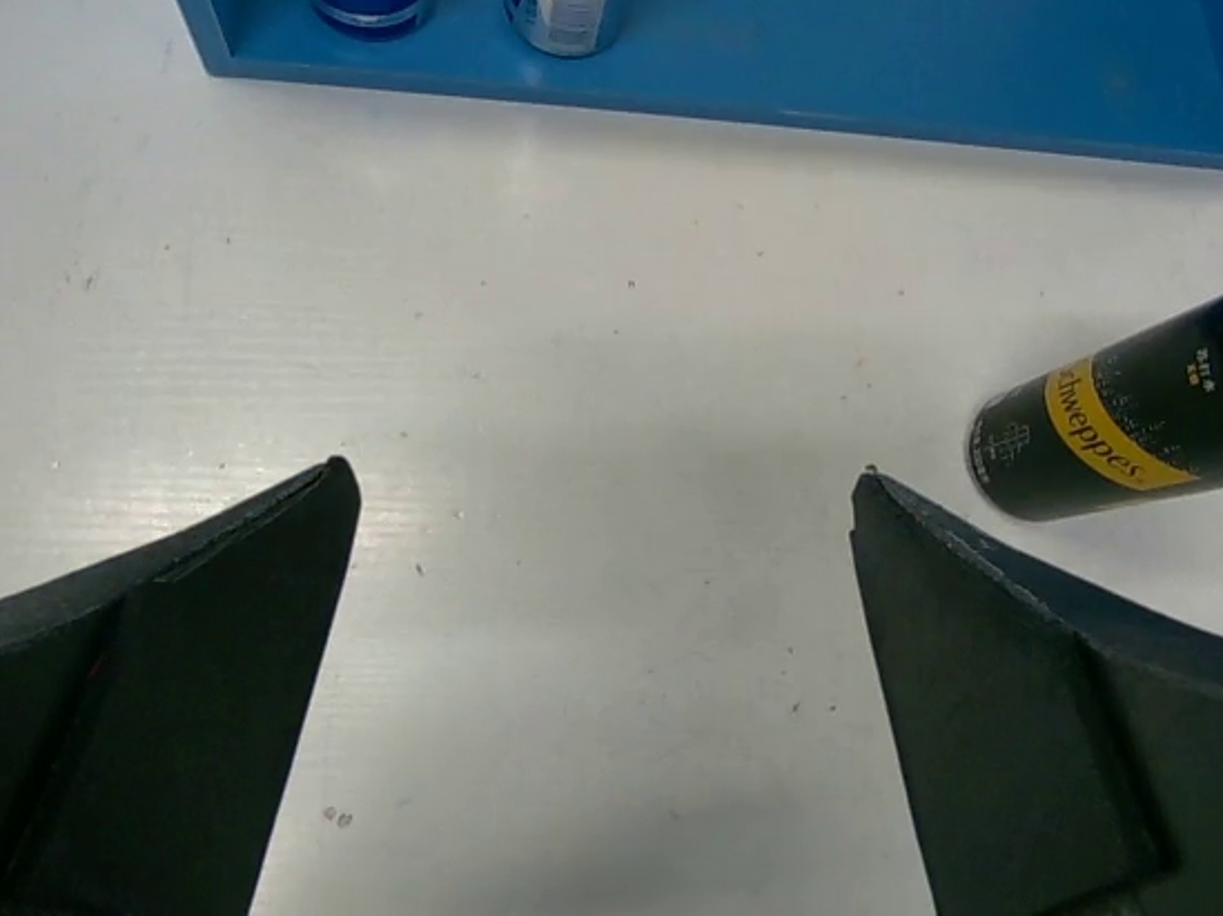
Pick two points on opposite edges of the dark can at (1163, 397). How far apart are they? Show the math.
True size ≈ 5.4 cm
Edge pixels: (1150, 329), (1183, 493)
Size in pixels = √((1183 − 1150)² + (493 − 329)²) = 167 px
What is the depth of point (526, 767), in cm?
30.4
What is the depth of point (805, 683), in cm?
33.2
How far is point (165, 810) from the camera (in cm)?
9.2
